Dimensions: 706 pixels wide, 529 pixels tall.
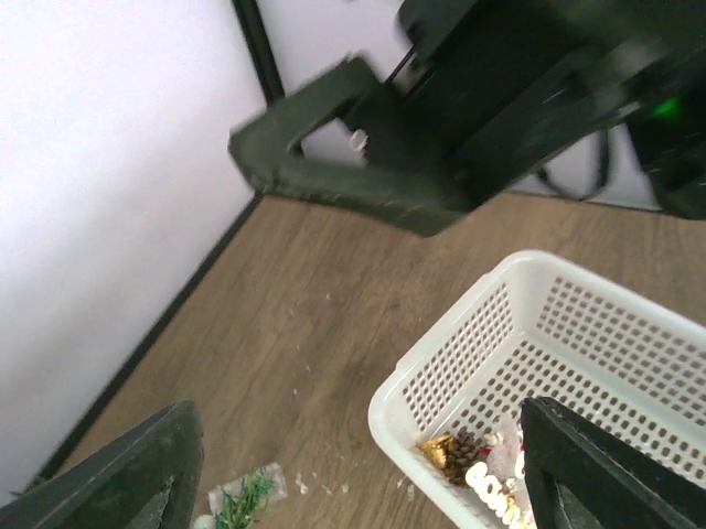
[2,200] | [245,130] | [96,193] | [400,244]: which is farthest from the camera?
[400,244]

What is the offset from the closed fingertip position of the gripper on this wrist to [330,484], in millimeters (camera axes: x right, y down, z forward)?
(-29, 190, 351)

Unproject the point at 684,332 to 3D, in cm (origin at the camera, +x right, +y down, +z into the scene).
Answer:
(29.1, 5.7, 38.1)

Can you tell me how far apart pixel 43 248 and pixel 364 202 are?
0.50m

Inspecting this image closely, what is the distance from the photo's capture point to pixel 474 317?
444 millimetres

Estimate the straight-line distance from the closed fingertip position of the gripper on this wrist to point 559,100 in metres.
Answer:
0.10

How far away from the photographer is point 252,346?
1.878 feet

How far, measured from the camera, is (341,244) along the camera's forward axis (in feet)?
2.18

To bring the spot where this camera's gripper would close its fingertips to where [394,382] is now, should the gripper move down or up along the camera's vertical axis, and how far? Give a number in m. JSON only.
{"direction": "down", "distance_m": 0.070}

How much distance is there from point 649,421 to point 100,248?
0.65 meters

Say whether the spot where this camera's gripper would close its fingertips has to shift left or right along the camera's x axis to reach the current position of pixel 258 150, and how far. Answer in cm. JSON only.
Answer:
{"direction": "left", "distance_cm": 2.5}

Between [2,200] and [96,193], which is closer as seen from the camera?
[2,200]

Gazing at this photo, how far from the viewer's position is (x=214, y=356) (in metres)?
0.57

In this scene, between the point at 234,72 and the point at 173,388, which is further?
the point at 234,72

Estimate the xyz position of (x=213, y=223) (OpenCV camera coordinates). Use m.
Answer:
(-0.243, -0.076, 0.727)

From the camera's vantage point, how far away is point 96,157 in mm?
515

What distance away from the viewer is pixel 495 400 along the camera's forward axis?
46.6cm

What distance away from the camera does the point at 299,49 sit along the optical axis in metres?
0.71

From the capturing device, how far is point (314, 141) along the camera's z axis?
852mm

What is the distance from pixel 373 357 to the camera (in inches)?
20.92

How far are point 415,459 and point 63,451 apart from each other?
1.500 ft

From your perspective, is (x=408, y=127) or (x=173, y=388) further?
(x=173, y=388)

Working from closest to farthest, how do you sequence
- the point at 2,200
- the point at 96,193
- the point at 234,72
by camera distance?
the point at 2,200 → the point at 96,193 → the point at 234,72

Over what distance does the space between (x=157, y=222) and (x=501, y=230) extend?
1.631ft

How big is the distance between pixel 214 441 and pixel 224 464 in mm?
31

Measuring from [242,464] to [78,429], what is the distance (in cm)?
24.2

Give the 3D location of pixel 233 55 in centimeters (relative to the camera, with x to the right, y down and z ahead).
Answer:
(-20.0, -34.2, 68.9)
